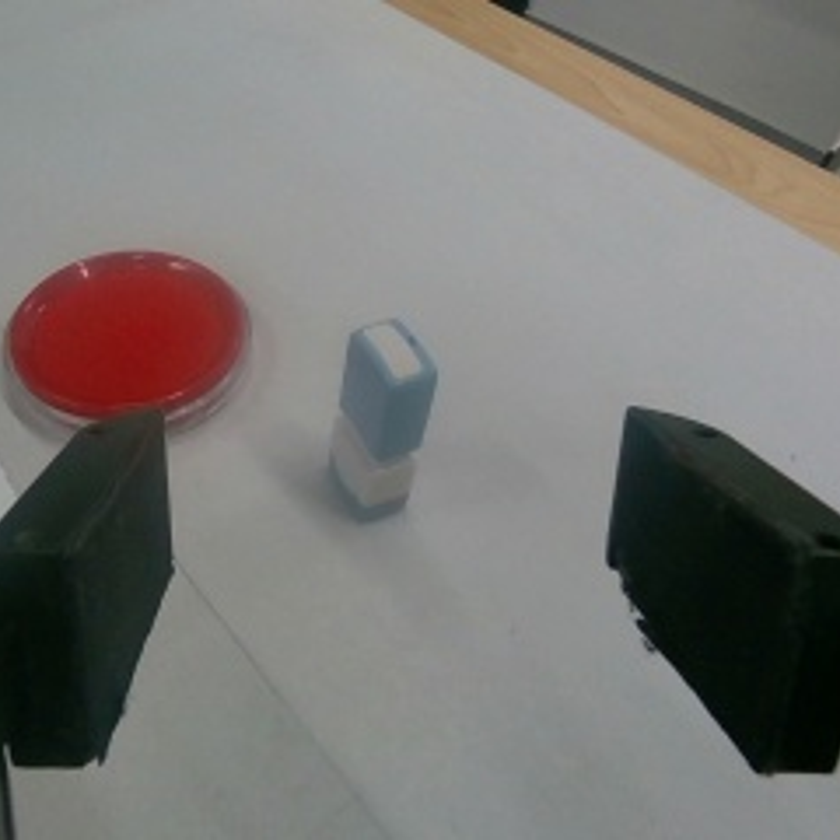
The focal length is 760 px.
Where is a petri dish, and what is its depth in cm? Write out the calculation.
Pixel: (127, 330)
Edge pixels: (5, 339), (246, 339)
Size in pixels = 246 - 5 = 241 px
Real size ≈ 7.8 cm
Depth = focal length * real size / size in pixels = 760 * 7.8 / 241 = 24.6 cm
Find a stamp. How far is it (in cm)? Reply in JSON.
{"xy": [383, 418], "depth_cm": 18.9}
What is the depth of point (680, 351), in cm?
27.8
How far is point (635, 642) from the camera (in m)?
0.206
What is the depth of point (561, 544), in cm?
22.4
